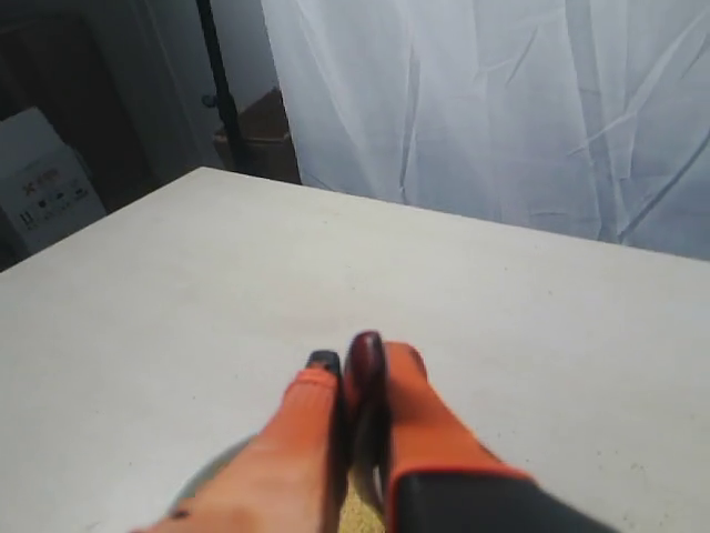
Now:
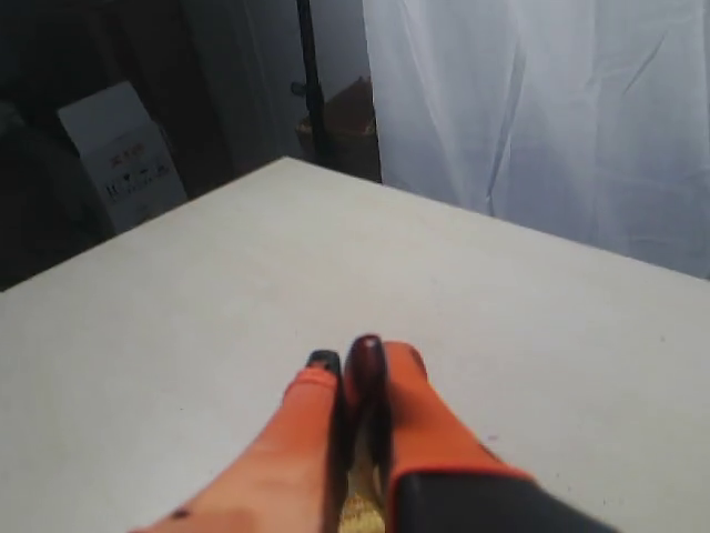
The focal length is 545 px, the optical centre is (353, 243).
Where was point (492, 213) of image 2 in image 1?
[405, 202]
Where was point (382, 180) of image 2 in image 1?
[301, 181]
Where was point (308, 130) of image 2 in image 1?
[224, 140]
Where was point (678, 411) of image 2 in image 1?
[564, 357]
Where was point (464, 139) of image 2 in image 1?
[373, 136]
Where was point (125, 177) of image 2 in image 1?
[41, 203]
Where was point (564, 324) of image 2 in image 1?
[466, 294]
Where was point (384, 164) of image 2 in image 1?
[301, 167]
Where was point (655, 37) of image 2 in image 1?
[527, 29]
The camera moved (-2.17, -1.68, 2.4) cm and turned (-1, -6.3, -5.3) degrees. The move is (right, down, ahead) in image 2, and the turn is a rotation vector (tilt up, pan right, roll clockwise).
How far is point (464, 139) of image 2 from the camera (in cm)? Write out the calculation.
Match in image 1: (373, 136)
Lens distortion: small
With the camera's turn undone = (373, 136) rotated by (1, 6.3, 5.3) degrees = (444, 130)
Shift in x = 444 - 464 = -20 px
Pixels from centre = 444 - 353 = 91 px
Depth = (focal length · move right - pixels from centre · move ahead) / shift = (545 · (-2.17) - 91 · 2.4) / (-20) = (-1182.65 - 218.4) / (-20) = -1401.05 / (-20) = 70.1 cm
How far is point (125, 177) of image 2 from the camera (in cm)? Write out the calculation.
Match in image 1: (41, 203)
Lens distortion: small
With the camera's turn undone = (41, 203) rotated by (1, 6.3, 5.3) degrees = (121, 171)
Shift in y = 171 - 177 = -6 px, too small to triangulate
Estimated depth ≈ 137.3 cm
